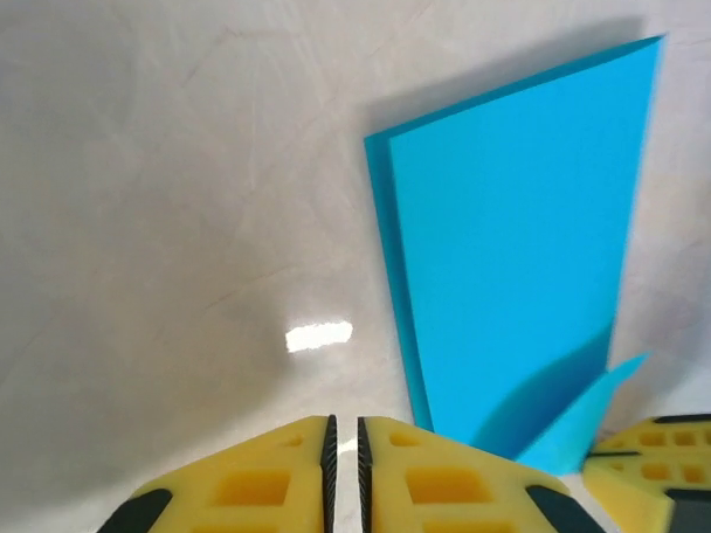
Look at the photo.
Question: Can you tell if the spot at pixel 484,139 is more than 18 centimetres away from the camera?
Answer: no

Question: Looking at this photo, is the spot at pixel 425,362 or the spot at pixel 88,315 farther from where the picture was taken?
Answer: the spot at pixel 425,362

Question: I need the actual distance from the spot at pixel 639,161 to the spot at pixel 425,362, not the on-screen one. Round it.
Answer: 10 centimetres

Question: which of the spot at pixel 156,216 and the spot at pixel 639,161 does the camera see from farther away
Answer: the spot at pixel 639,161

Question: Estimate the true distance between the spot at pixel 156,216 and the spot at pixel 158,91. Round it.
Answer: 2 centimetres

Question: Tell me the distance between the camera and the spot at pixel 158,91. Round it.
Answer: 7 centimetres

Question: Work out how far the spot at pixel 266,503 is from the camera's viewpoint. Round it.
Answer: 7 centimetres

